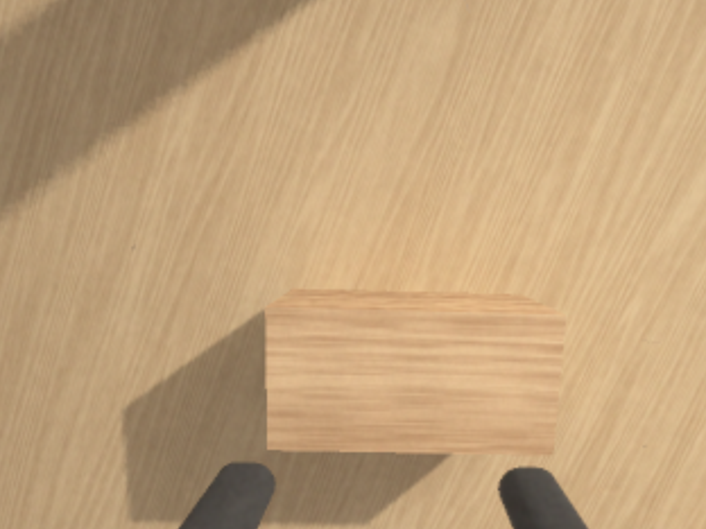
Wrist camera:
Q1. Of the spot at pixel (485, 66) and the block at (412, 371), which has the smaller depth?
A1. the block at (412, 371)

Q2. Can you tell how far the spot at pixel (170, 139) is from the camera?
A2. roughly 26.1 centimetres

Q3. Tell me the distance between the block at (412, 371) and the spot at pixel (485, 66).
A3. roughly 13.4 centimetres

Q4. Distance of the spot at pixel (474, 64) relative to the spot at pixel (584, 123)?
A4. roughly 5.2 centimetres

